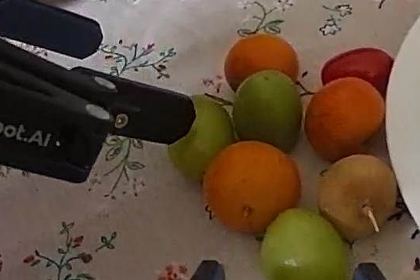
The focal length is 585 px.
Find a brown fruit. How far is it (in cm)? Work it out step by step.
Pixel: (357, 197)
Edges: (329, 221), (389, 167)
Span in pixels = √((389 − 329)² + (221 − 167)²) = 81 px
Physical span ≈ 2.8 cm
Depth = focal length × physical span / span in pixels = 585 × 2.8 / 81 = 20.2 cm
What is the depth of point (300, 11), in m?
0.290
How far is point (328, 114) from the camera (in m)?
0.213
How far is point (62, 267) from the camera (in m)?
0.218
